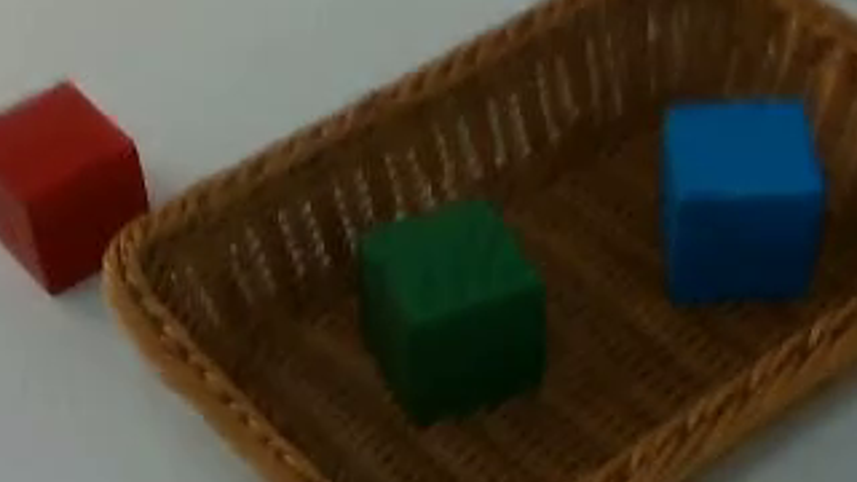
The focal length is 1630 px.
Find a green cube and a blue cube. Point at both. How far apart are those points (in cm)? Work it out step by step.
Green cube: at (456, 314), depth: about 52.3 cm
Blue cube: at (743, 175), depth: about 55.8 cm
Gap in the image plane: about 11.1 cm
Depth gap = 55.8 - 52.3 = 3.5 cm
Distance = sqrt(gap in the image plane^2 + depth gap^2) = sqrt(11.1^2 + 3.5^2) = 11.6 cm
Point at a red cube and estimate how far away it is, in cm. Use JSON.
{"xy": [57, 172], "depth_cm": 59.4}
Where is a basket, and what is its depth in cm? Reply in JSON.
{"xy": [534, 119], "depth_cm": 62.6}
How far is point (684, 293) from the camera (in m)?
0.59
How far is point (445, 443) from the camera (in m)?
0.56
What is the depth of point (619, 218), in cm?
62.4
